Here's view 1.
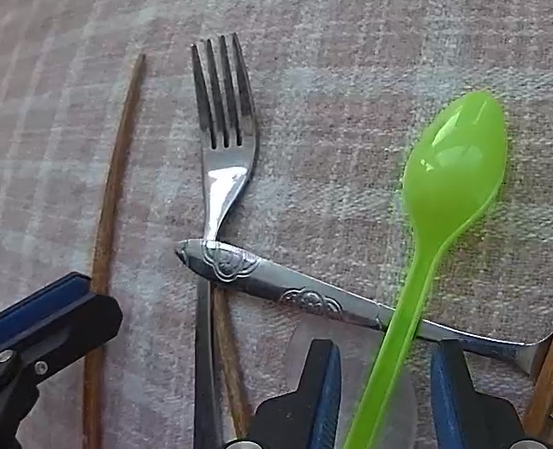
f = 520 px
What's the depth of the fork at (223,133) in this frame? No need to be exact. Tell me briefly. Close to 7 in.
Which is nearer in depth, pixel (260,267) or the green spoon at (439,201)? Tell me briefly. It looks like the green spoon at (439,201) is nearer.
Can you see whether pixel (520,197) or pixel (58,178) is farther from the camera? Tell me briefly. The more distant is pixel (58,178).
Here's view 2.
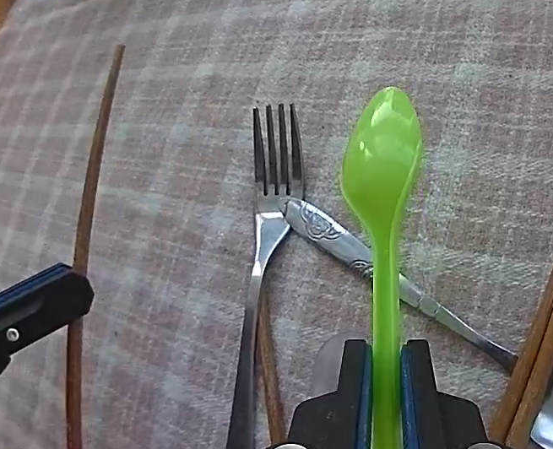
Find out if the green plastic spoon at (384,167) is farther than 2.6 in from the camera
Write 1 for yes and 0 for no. 1
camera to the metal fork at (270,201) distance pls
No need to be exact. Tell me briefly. Close to 9 in.
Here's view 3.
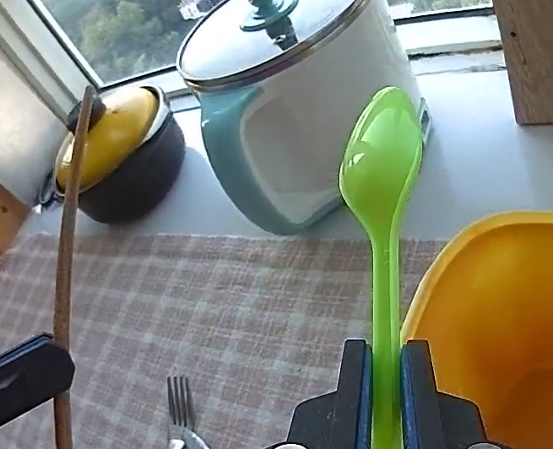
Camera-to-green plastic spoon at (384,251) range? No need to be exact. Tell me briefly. Close to 5 in.
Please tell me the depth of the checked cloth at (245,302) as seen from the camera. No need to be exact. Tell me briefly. It's 16 in away.
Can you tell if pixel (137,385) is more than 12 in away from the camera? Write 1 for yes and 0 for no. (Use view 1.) 0
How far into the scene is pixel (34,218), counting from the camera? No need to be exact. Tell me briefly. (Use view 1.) Estimated at 10 in.
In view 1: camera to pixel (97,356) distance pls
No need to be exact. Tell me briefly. 8 in, roughly.
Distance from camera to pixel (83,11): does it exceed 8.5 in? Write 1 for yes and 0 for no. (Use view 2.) 1
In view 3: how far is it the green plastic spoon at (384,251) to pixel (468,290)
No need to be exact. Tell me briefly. Best guess: 4 in.
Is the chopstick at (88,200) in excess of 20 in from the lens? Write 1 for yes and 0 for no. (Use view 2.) 0
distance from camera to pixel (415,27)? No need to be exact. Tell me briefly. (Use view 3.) The depth is 20 in.
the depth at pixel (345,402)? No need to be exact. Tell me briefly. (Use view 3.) It's about 4 in away.
